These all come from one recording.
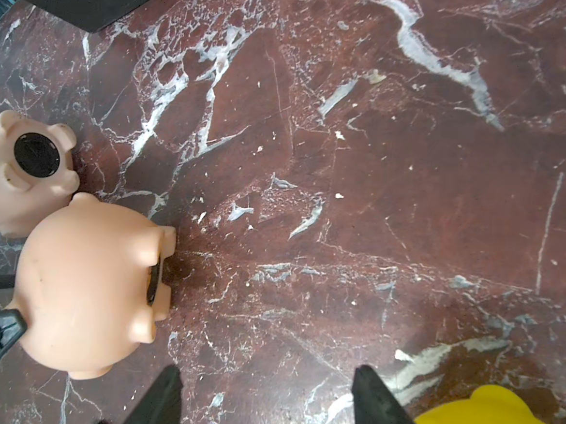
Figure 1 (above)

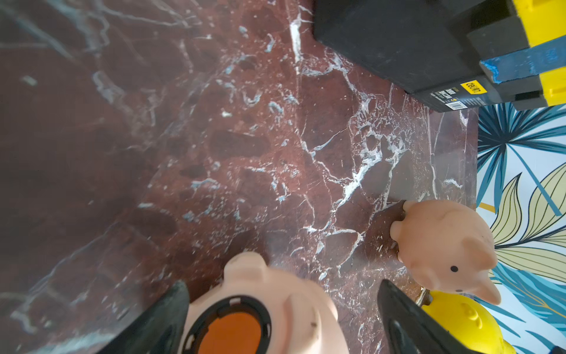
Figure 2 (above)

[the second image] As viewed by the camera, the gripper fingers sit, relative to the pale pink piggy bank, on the left.
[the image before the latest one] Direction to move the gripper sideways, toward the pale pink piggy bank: left.
